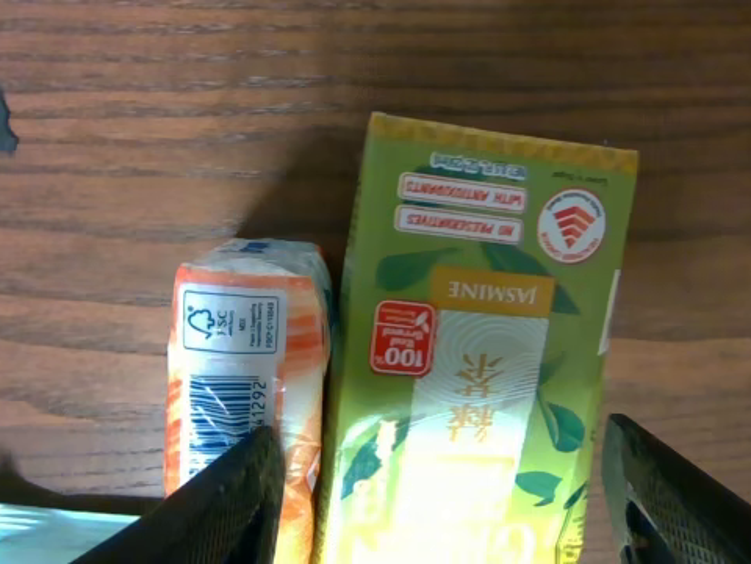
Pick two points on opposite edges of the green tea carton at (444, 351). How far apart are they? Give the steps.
Actual span ≈ 5.6 cm
Edges: (340, 336), (600, 375)
Span in the image = √((600 - 340)² + (375 - 336)²) = 263 px
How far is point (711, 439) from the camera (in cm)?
15.3
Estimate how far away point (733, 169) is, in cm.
14.0
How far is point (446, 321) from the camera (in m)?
0.101
